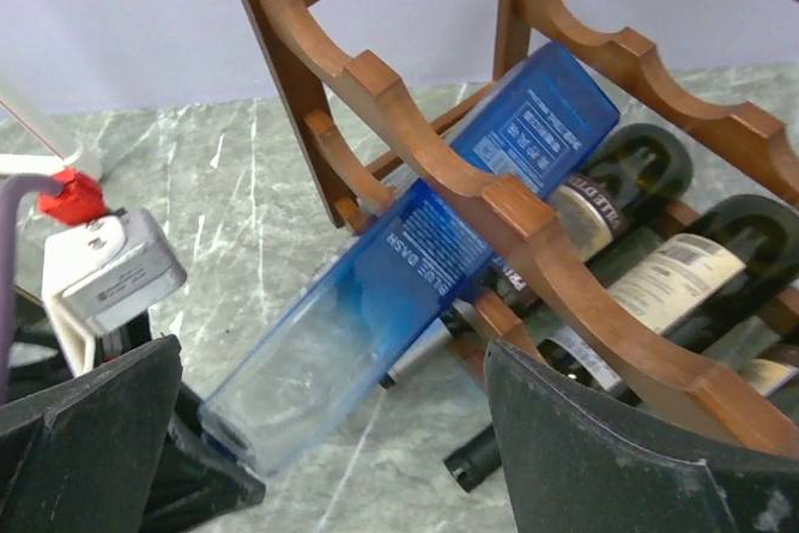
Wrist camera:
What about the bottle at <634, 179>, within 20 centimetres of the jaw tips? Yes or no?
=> No
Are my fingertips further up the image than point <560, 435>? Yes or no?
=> Yes
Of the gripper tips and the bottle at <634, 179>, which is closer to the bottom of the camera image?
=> The gripper tips
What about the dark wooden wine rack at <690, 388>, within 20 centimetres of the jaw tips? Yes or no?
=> Yes
